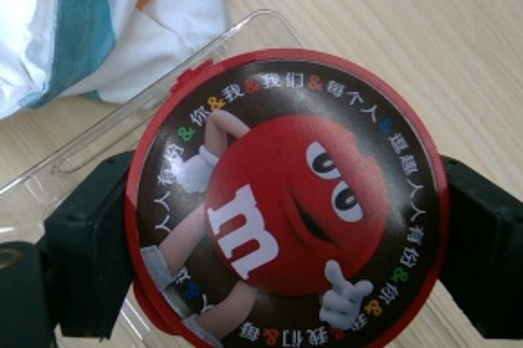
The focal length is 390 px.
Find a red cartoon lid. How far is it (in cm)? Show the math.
Location: (271, 294)
Edge pixels: (127, 206), (446, 206)
Size in the image = 446 − 127 = 319 px
Actual size ≈ 5.8 cm
Depth = focal length × actual size / size in the image = 390 × 5.8 / 319 = 7.1 cm
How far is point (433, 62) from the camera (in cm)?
27.5
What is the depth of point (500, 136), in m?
0.276
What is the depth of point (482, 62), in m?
0.281
